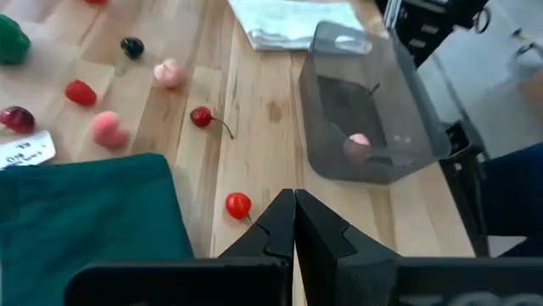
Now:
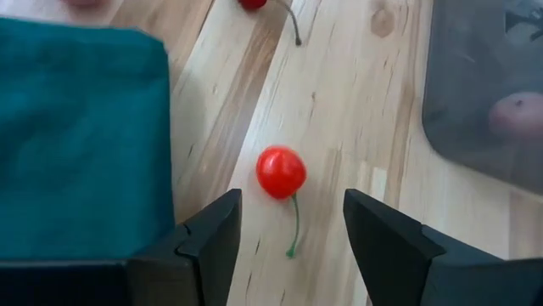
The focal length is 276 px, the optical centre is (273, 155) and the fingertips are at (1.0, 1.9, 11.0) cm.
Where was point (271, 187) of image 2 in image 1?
[235, 213]
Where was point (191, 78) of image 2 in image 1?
[180, 169]
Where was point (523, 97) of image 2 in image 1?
[354, 136]
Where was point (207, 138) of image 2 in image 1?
[195, 199]
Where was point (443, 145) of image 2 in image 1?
[323, 171]
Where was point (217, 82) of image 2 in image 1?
[194, 169]
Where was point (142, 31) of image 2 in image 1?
[151, 152]
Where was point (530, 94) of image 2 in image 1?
[357, 134]
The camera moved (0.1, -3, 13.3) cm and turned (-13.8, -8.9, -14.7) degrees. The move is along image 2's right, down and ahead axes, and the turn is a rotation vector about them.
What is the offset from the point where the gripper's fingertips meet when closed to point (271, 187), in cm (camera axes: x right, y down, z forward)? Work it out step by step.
In image 1: (235, 213)
Lens distortion: small
With the camera's turn undone = (235, 213) rotated by (13.8, 8.9, 14.7) degrees = (273, 140)
Disparity in y = 140 − 187 = -47 px
Pixels from centre = 140 − 155 = -15 px
Depth = (focal length × move down − pixels from centre × move ahead) / disparity = (276 × (-3) − (-15) × 13.3) / (-47) = (-828 − (-199.5)) / (-47) = -628.5 / (-47) = 13.4 cm
Right of the camera = (x − centre x) × depth / focal length = (271 − 273) × 13.4 / 276 = -0.1 cm
Down from the camera = (y − centre y) × depth / focal length = (187 − 155) × 13.4 / 276 = 1.6 cm
From the fingertips = (right, down, depth) − fingertips = (-0.1, 1.6, 13.4) − (1.0, 1.9, 11.0) = (-1.1, -0.3, 2.4) cm
Between the fingers? no
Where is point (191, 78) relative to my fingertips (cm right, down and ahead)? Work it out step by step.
In image 1: (180, 169)
Lens distortion: small
With the camera's turn undone = (180, 169) rotated by (13.8, 8.9, 14.7) degrees = (232, 85)
Disparity in x = 232 − 191 = 41 px
Pixels from centre = 232 − 273 = -41 px
Depth = (focal length × move right − pixels from centre × move ahead) / disparity = (276 × 0.1 − (-41) × 13.3) / 41 = (27.6 − (-545.3)) / 41 = 572.9 / 41 = 14.0 cm
Right of the camera = (x − centre x) × depth / focal length = (191 − 273) × 14.0 / 276 = -4.2 cm
Down from the camera = (y − centre y) × depth / focal length = (78 − 155) × 14.0 / 276 = -3.9 cm
From the fingertips = (right, down, depth) − fingertips = (-4.2, -3.9, 14.0) − (1.0, 1.9, 11.0) = (-5.2, -5.8, 3.0) cm
Between the fingers? no
